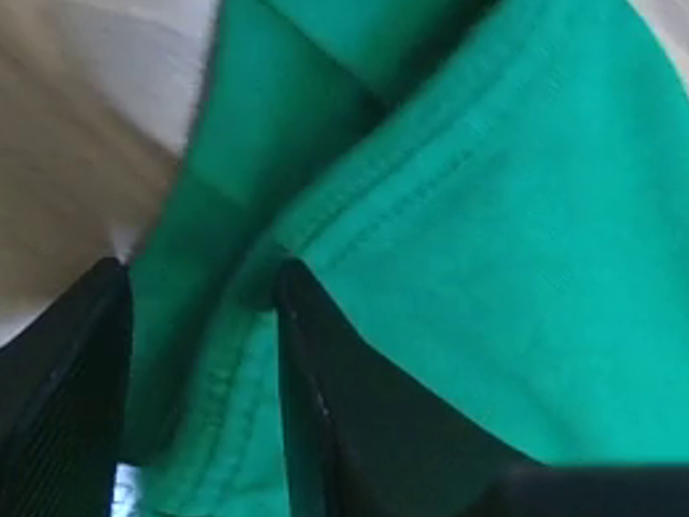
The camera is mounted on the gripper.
<question>The spot at pixel column 430, row 298 closer than the spot at pixel column 56, row 497? True or false?</question>
<answer>False</answer>
<question>From this vantage point, how far off is the spot at pixel column 576, row 258 in inches? Write numbers in words.</question>
<answer>Seven inches</answer>
<question>Depth to the spot at pixel column 462, row 393, please. Use inches. Write numbers in words.</question>
<answer>Seven inches</answer>
